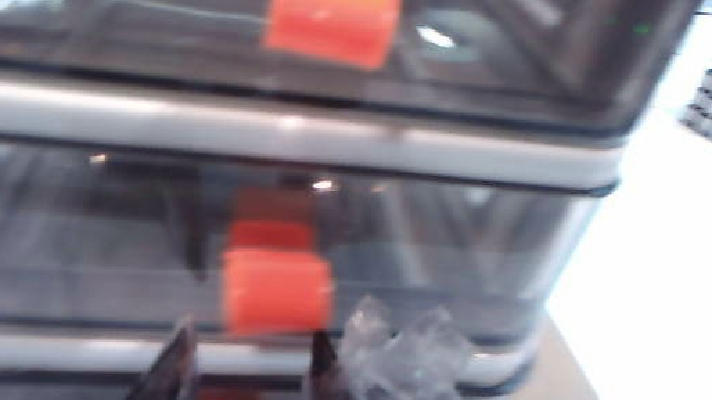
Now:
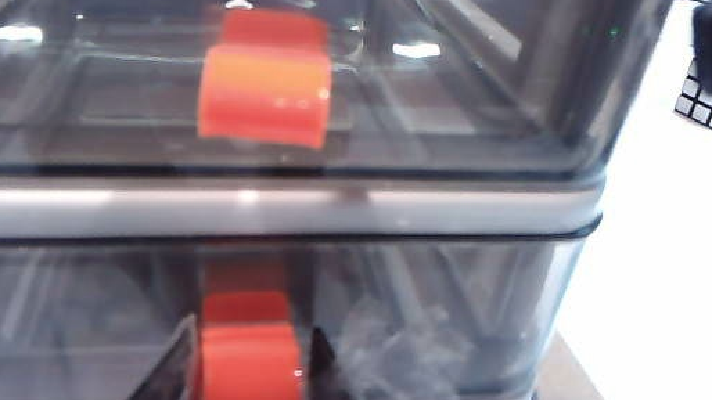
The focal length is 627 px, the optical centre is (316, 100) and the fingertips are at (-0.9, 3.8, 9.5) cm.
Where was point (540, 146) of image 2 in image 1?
[571, 105]
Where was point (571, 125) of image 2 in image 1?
[602, 89]
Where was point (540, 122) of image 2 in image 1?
[572, 84]
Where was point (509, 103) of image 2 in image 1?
[541, 67]
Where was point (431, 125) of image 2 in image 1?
[464, 80]
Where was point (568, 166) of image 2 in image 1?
[596, 125]
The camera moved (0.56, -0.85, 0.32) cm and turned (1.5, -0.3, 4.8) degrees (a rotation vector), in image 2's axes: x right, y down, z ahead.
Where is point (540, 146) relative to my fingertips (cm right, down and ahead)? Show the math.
Same point in image 1: (571, 105)
Lens distortion: small
With the camera's turn undone = (571, 105) rotated by (-1.5, 0.3, -4.8) degrees = (575, 100)
Disparity in y = 100 - 146 = -46 px
Pixels from centre = 100 - 100 = 0 px
Depth = (focal length * move down - pixels from centre * move ahead) / disparity = (627 * (-0.85) - 0 * 0.32) / (-46) = (-532.95 - 0) / (-46) = -532.95 / (-46) = 11.6 cm
Right of the camera = (x - centre x) * depth / focal length = (540 - 316) * 11.6 / 627 = 4.1 cm
Down from the camera = (y - centre y) * depth / focal length = (146 - 100) * 11.6 / 627 = 0.9 cm
From the fingertips = (right, down, depth) - fingertips = (4.1, 0.9, 11.6) - (-0.9, 3.8, 9.5) = (5.0, -2.9, 2.1) cm
Between the fingers? no
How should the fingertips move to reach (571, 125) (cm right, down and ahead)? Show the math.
Same point in image 1: (602, 89)
Lens distortion: small
With the camera's turn undone = (602, 89) rotated by (-1.5, 0.3, -4.8) degrees = (605, 81)
Disparity in y = 81 - 125 = -44 px
Pixels from centre = 81 - 100 = -19 px
Depth = (focal length * move down - pixels from centre * move ahead) / disparity = (627 * (-0.85) - (-19) * 0.32) / (-44) = (-532.95 - (-6.08)) / (-44) = -526.87 / (-44) = 12.0 cm
Right of the camera = (x - centre x) * depth / focal length = (571 - 316) * 12.0 / 627 = 4.9 cm
Down from the camera = (y - centre y) * depth / focal length = (125 - 100) * 12.0 / 627 = 0.5 cm
From the fingertips = (right, down, depth) - fingertips = (4.9, 0.5, 12.0) - (-0.9, 3.8, 9.5) = (5.8, -3.3, 2.5) cm
Between the fingers? no
